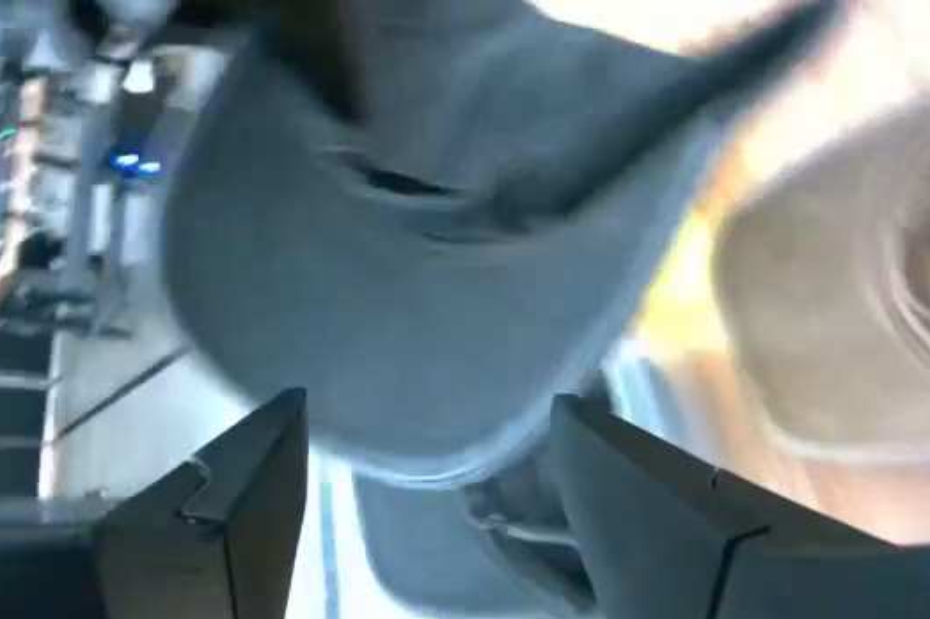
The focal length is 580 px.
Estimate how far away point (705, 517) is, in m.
0.064
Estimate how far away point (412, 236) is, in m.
0.212
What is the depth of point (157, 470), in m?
3.169
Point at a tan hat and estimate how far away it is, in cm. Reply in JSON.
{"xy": [838, 259], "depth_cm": 29.5}
